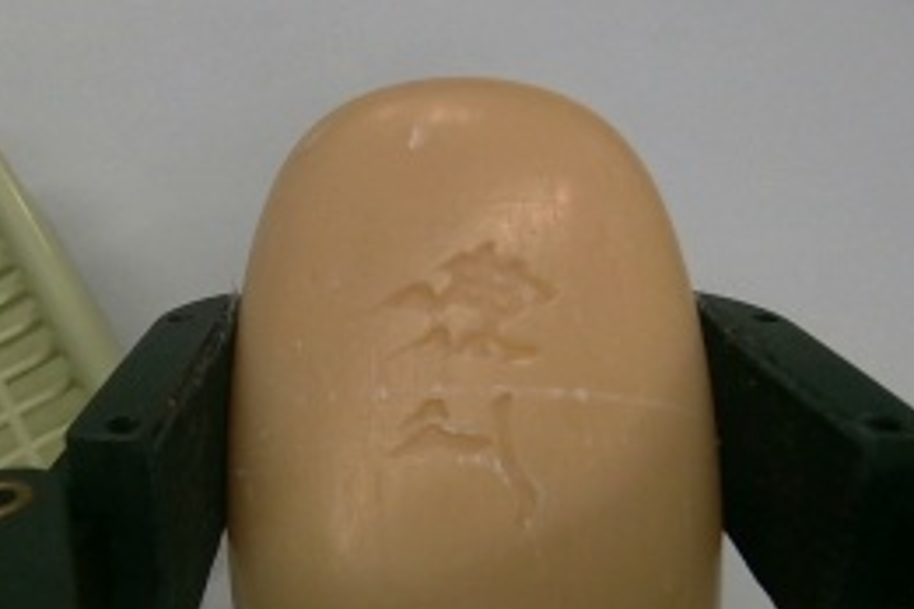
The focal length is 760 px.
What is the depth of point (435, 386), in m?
0.076
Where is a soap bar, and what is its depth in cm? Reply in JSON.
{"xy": [478, 519], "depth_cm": 7.2}
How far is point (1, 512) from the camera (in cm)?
6.4
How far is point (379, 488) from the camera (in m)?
0.074
